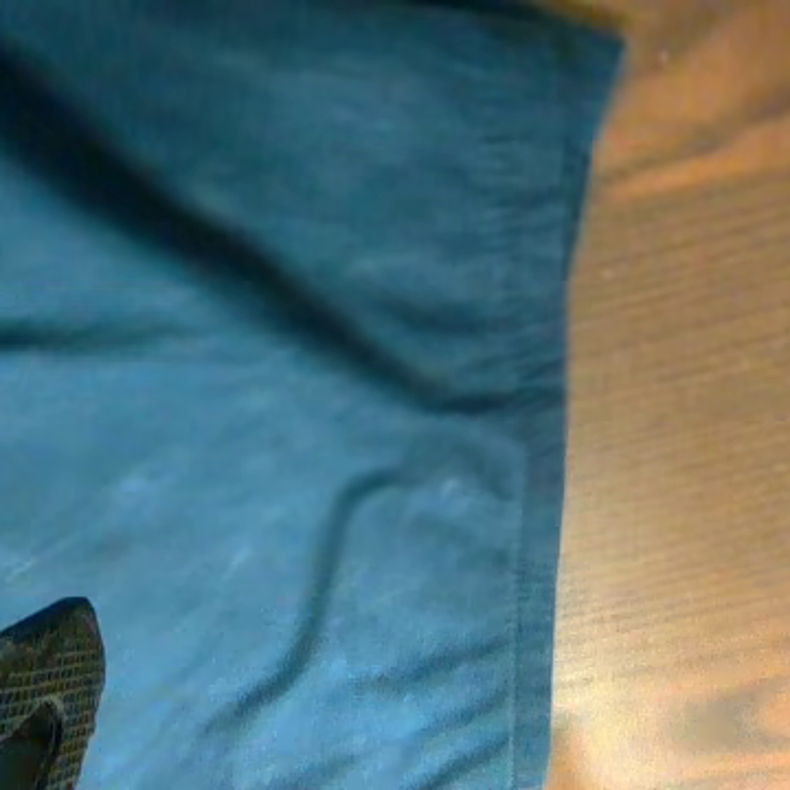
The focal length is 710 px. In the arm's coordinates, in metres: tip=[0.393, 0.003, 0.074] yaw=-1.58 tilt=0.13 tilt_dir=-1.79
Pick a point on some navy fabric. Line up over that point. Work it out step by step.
Navy fabric: at (161, 233)
Where the gripper would land: (404, 382)
Offset right in the picture ≈ -0.050 m
Offset up in the picture ≈ 0.038 m
Picture right, in the arm's axes = (cos(yaw), sin(yaw)) = (cos(-1.58), sin(-1.58)) = (-0.009, -1.000)
Picture up, in the arm's axes = (-sin(yaw), cos(yaw)) = (1.000, -0.009)
Move = offset right × picture right + offset up × picture up = -0.050 × (-0.009, -1.000) + 0.038 × (1.000, -0.009) = (0.038, 0.050) m
New position = tip + move = (0.393, 0.003) + (0.038, 0.050) = (0.431, 0.053) m
Distance to move = √(0.038² + 0.050²) = 0.063 m
Lined up already (within 0.02 m)? 0.063 ≥ 0.02, so no
